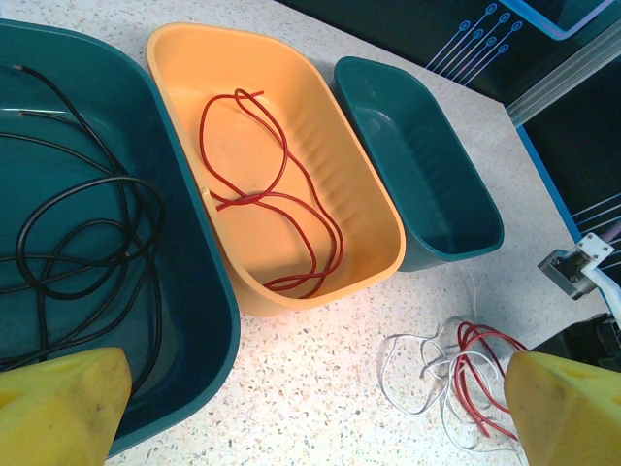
Measured against the orange bin seen at (199, 62) and the dark teal tray seen at (449, 214), the gripper tips sit closer to the orange bin.
